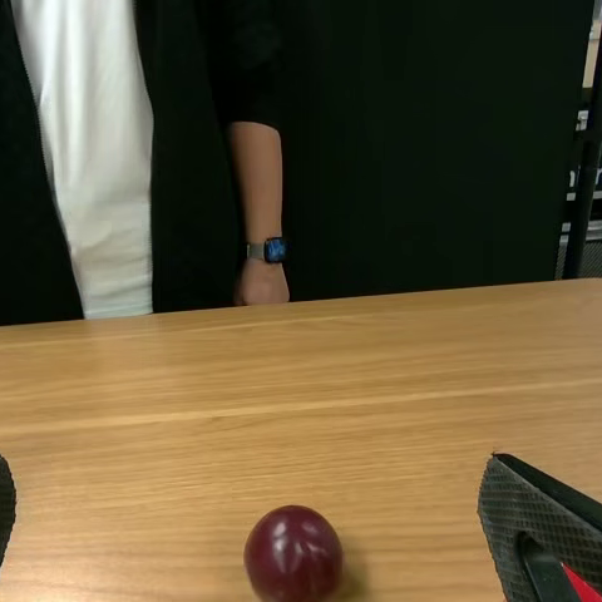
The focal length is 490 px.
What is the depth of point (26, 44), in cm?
56.5
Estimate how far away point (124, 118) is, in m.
0.595
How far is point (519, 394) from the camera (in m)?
0.415
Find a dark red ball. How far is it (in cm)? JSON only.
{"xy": [292, 552], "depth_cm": 24.8}
